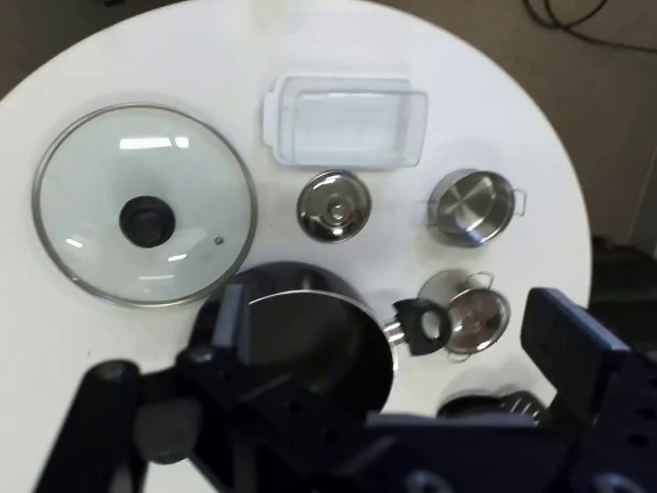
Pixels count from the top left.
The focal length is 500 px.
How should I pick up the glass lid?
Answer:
Grip it by the black knob in the center and lift it gently, since glass can break.
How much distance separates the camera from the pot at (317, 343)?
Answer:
26.1 inches
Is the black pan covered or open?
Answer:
The black pan is open, with nothing covering it.
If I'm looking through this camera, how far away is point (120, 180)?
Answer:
21.5 inches
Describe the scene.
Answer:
A round white table holds several pieces of cookware, seen from above. There is a large glass lid, a clear rectangular dish, a small steel lid, two small metal pots and a black pan with a handle. Dark gripper parts block some of the view along the bottom.
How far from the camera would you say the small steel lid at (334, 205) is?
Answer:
23.0 inches
